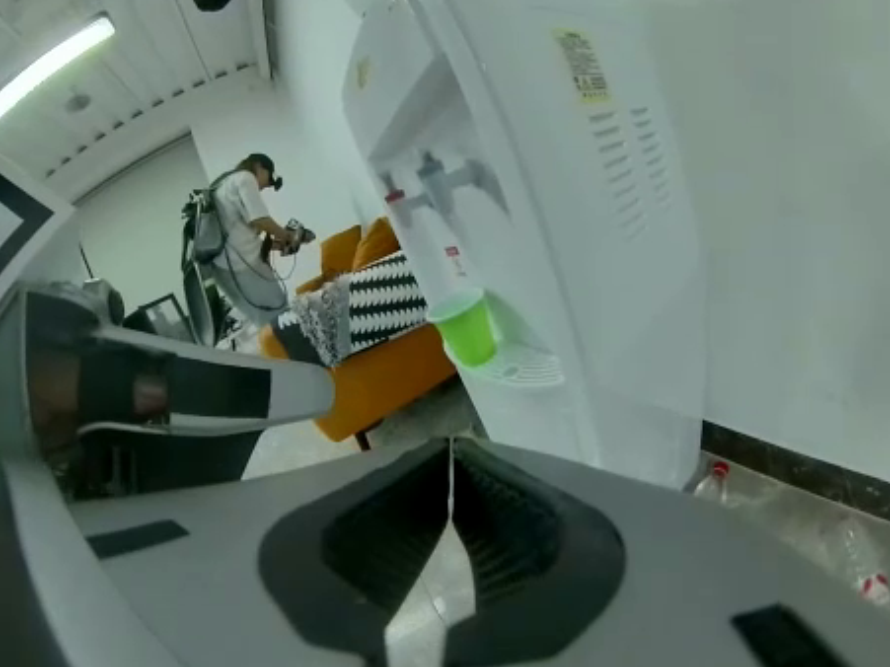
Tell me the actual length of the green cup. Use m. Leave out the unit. 0.091
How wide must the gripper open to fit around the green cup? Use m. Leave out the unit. 0.058
